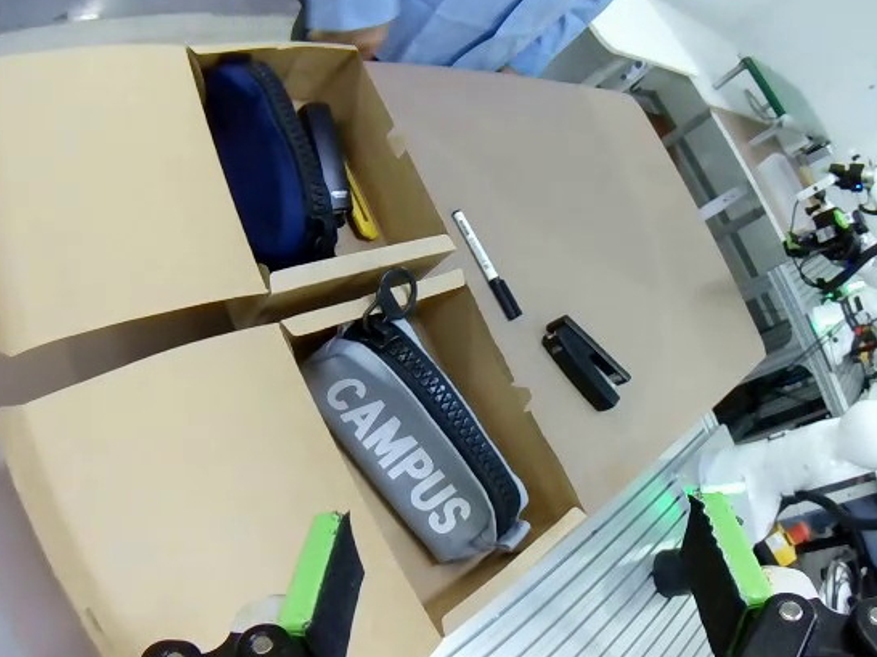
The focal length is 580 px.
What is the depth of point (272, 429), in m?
0.339
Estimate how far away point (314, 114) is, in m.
0.474
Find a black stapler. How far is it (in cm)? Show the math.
Location: (593, 370)
Endpoints: (547, 326), (619, 397)
Size in the image = sqrt((619 - 547)**2 + (397 - 326)**2) = 101 px
Real size ~ 12.0 cm
Depth = focal length * real size / size in the image = 580 * 12.0 / 101 = 68.9 cm
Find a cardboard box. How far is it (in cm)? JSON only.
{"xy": [111, 225], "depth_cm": 30.5}
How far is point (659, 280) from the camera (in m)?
0.882
